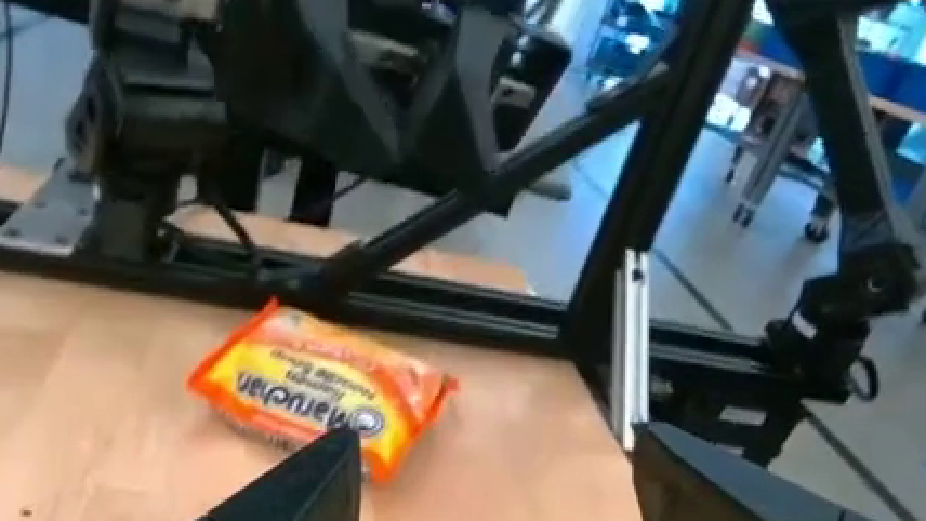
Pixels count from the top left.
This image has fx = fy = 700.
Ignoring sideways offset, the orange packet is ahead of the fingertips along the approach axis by 10.7 inches.
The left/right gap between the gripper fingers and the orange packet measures 3.3 inches to the left.
